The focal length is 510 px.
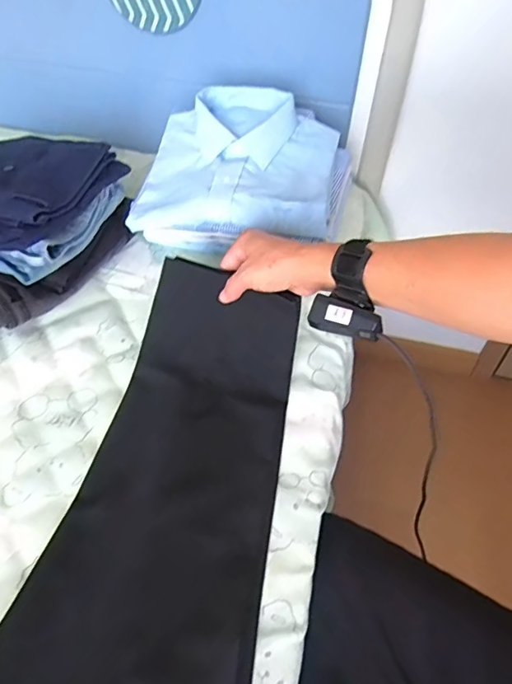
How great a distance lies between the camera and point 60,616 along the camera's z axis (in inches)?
17.17

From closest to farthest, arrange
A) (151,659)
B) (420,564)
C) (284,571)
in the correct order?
1. (151,659)
2. (284,571)
3. (420,564)

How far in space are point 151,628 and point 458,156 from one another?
3.230ft

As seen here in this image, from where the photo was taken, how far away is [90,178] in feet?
2.379

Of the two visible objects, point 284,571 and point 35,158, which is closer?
point 284,571

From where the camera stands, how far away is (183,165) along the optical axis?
2.598 ft

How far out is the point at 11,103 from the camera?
1062 mm

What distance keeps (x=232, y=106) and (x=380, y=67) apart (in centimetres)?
27.7

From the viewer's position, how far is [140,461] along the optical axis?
558 millimetres

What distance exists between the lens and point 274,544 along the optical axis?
0.503m

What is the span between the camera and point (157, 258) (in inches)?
31.94

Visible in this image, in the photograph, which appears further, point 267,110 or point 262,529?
point 267,110

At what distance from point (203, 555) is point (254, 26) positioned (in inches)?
32.56

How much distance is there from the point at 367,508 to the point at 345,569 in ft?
2.100

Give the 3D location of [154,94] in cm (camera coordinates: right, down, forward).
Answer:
(-20.4, -49.7, 101.9)

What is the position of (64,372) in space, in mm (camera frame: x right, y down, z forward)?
(-244, 39, 646)

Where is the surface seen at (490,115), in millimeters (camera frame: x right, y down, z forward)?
(425, -410, 920)

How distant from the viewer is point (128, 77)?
1002 millimetres

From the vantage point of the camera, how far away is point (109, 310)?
0.724 meters

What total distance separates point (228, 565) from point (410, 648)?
0.185 metres

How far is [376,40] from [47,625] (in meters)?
0.935

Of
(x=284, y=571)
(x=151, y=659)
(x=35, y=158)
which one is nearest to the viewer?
(x=151, y=659)
